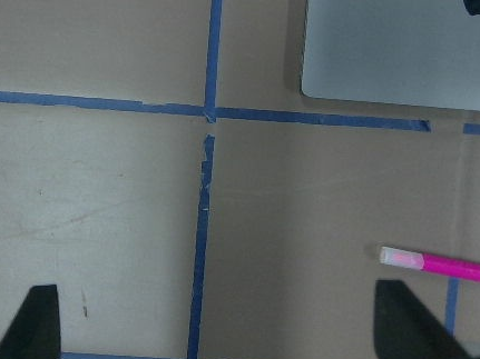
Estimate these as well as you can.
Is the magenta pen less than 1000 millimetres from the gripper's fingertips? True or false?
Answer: True.
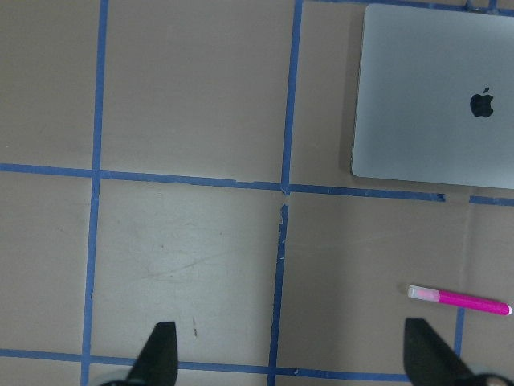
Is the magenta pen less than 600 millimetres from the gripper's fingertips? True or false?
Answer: True.
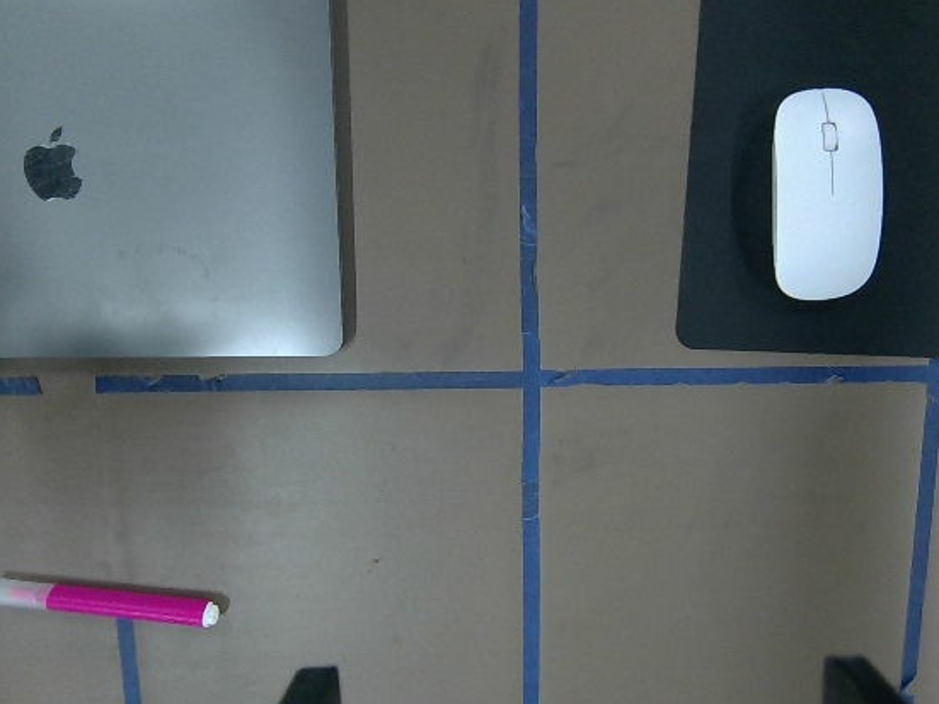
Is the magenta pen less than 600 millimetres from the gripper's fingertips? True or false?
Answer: True.
